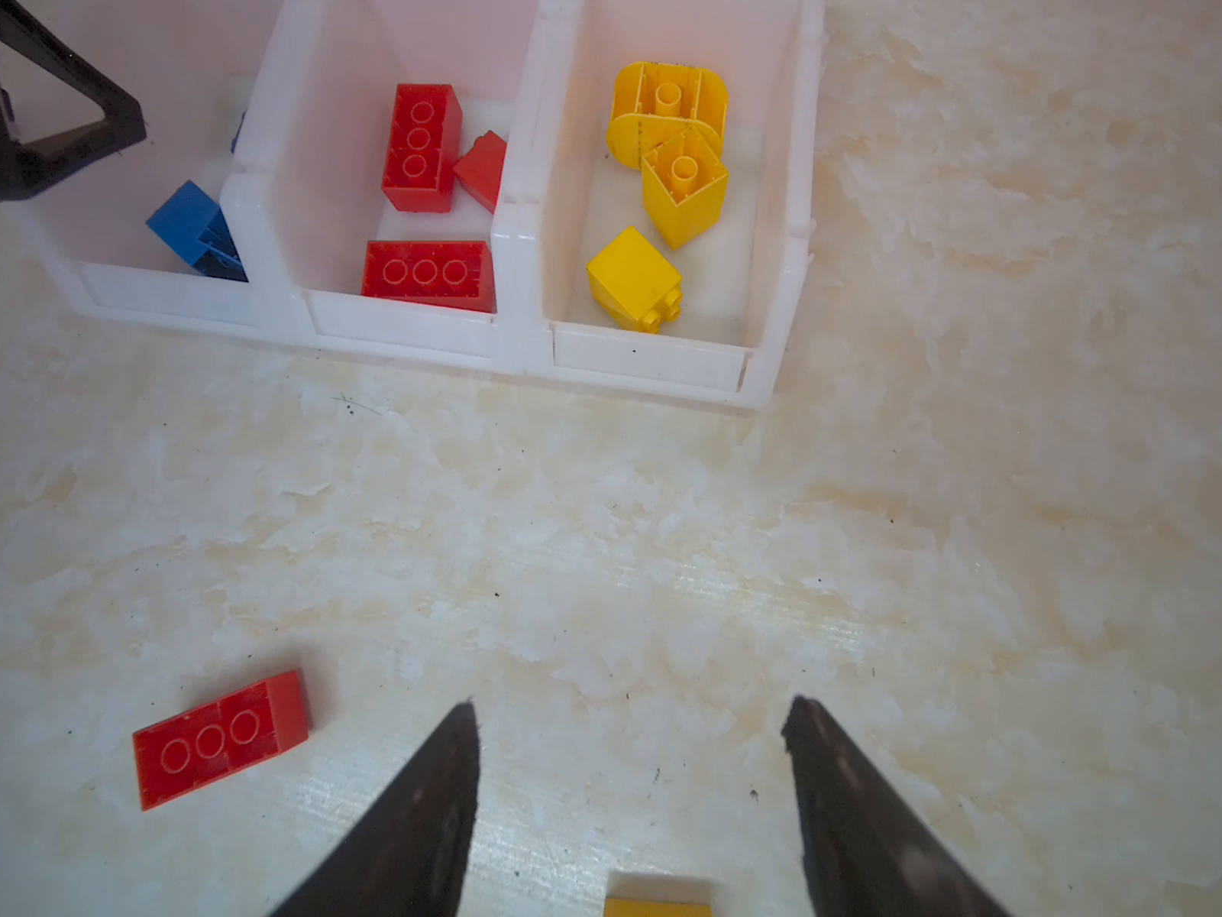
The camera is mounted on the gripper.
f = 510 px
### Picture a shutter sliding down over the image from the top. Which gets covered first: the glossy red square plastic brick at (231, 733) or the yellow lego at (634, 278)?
The yellow lego

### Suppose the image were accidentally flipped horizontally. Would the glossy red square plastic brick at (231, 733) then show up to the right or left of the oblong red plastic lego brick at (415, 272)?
Right

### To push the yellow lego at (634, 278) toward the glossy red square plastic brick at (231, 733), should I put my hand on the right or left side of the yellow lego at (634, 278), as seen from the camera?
Right

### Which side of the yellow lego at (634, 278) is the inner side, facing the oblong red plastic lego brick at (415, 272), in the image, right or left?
Left

